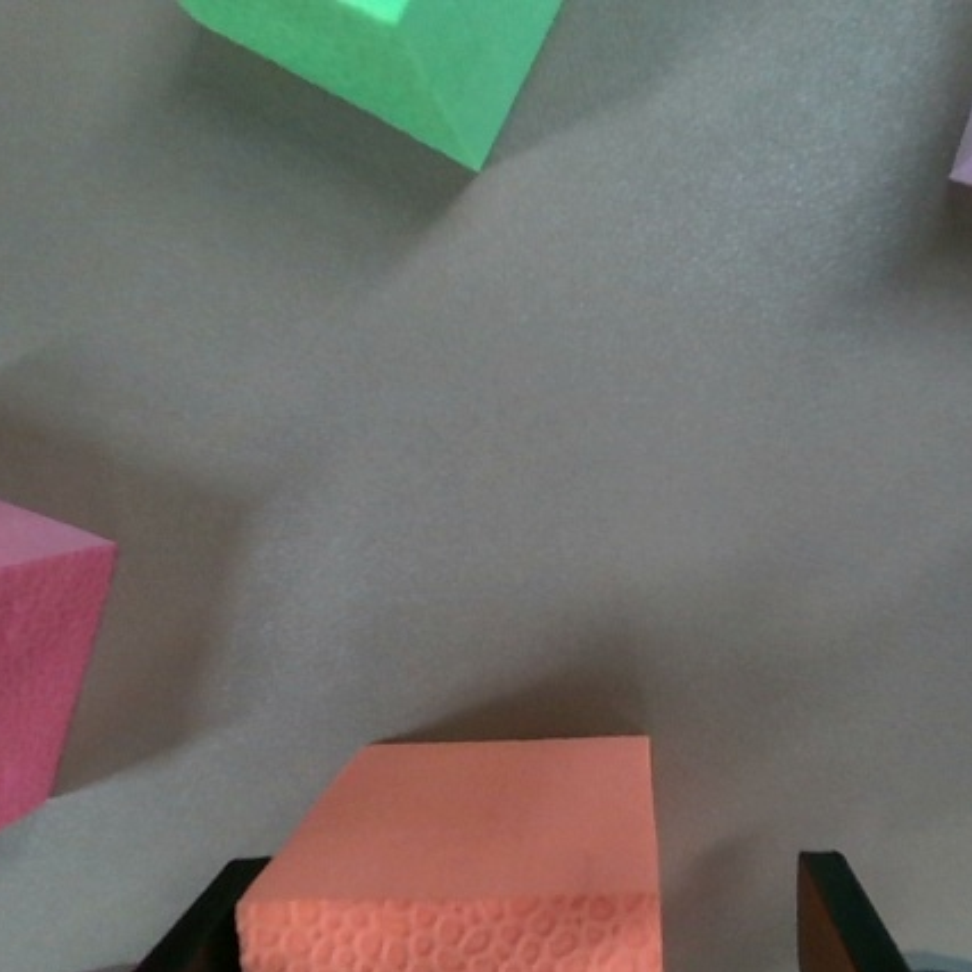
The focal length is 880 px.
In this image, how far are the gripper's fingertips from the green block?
~5.3 inches.
